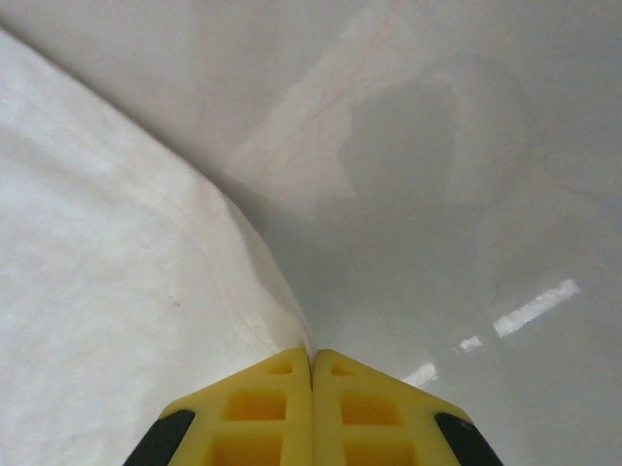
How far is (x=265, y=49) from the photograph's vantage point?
110 mm

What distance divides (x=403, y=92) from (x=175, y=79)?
0.228 feet

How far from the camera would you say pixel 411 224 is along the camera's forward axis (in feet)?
0.371

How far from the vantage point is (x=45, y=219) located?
0.467ft

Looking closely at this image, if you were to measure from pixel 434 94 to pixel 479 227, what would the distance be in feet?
0.129

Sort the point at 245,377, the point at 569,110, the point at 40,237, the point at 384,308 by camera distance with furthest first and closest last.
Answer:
the point at 40,237 → the point at 384,308 → the point at 569,110 → the point at 245,377

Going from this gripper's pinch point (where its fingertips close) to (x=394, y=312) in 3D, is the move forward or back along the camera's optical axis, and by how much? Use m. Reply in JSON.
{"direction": "forward", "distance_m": 0.027}

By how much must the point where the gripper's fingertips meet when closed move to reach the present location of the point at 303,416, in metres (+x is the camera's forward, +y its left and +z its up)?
(-0.031, 0.002, 0.003)

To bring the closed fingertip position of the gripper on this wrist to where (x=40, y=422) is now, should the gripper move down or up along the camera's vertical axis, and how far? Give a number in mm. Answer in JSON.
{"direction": "down", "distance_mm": 52}

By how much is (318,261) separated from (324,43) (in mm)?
64

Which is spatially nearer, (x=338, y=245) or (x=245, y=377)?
(x=245, y=377)

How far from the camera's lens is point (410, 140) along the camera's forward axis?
0.352 ft

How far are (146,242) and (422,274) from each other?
0.309 feet

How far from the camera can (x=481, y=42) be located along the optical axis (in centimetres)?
9.8

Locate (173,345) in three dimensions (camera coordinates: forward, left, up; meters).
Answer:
(0.143, 0.051, -0.042)

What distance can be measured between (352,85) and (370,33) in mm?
14

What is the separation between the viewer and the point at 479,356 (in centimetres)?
11.9

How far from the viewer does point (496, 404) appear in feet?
0.398

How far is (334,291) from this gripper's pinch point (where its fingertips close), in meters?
0.034

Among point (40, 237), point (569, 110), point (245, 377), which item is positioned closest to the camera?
point (245, 377)

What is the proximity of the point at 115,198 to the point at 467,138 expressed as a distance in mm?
116

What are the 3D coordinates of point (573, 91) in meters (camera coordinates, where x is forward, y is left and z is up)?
(0.096, -0.067, 0.036)

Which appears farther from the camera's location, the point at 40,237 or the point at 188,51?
the point at 40,237

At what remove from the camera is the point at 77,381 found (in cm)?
15.9

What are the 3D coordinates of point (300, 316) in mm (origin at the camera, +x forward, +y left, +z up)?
(125, 3, -27)

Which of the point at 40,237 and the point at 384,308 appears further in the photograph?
the point at 40,237

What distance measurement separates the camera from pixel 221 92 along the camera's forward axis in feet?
0.380
